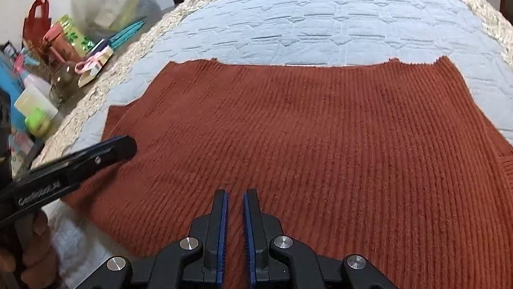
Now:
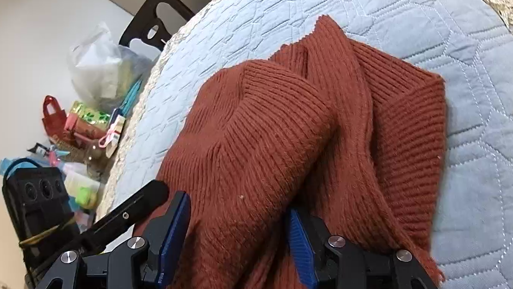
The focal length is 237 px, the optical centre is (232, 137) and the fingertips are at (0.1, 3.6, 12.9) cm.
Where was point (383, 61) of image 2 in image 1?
[487, 122]
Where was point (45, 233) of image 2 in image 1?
out of view
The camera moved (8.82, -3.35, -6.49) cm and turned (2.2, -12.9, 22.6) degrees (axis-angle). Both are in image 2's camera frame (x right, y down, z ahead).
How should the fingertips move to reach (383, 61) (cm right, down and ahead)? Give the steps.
In image 1: (487, 122)
Lens distortion: too large to triangulate
Depth by eye ≈ 11.4 cm
Right of the camera ≈ 9.0 cm
Down from the camera ≈ -4.5 cm
From the fingertips = (right, down, depth) - fingertips = (9.0, -4.5, 11.4) - (0.1, 3.6, 12.9) = (8.9, -8.1, -1.5) cm
Would the fingertips close on that exact spot? no
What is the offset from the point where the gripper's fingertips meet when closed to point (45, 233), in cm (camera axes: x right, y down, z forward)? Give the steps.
In image 1: out of view, so can't triangulate
Depth by eye ≈ 14.3 cm
Right of the camera ≈ -16.2 cm
Down from the camera ≈ 8.3 cm
From the fingertips = (right, down, depth) - fingertips = (-16.2, 8.3, 14.3) - (0.1, 3.6, 12.9) = (-16.3, 4.7, 1.4) cm
Would the fingertips close on that exact spot? no
